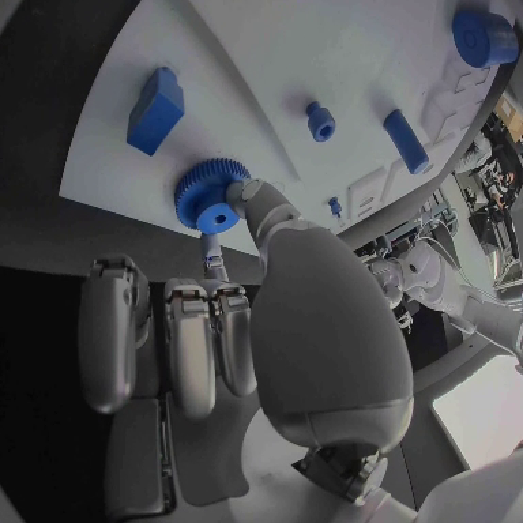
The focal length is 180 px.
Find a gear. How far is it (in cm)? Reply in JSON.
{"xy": [215, 198], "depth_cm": 11.7}
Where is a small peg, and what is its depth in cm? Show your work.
Location: (322, 120)
Edges: (311, 103), (328, 139)
Span in pixels = sqrt((328 - 311)^2 + (139 - 103)^2) = 40 px
Actual span ≈ 1.7 cm
Distance = focal length * actual span / span in pixels = 180 * 1.7 / 40 = 7.7 cm
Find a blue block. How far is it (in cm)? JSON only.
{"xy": [155, 111], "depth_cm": 4.7}
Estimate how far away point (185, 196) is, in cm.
11.2
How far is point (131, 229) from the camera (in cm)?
13.8
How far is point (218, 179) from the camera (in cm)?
11.0
